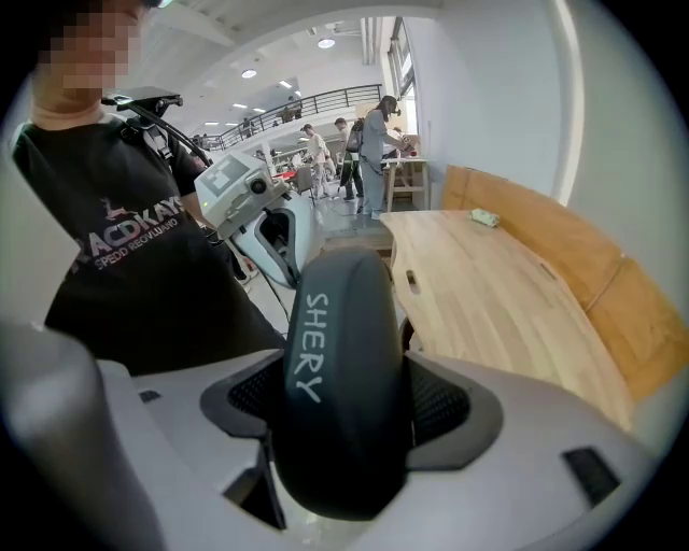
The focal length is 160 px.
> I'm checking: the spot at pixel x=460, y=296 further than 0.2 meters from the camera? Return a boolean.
true
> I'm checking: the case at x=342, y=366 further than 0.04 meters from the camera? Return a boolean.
true
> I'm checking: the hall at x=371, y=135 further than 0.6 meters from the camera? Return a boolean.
true
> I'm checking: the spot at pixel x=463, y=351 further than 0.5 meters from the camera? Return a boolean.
false
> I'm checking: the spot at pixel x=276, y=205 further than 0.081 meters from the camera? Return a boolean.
true
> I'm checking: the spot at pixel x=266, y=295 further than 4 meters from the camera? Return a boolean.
false
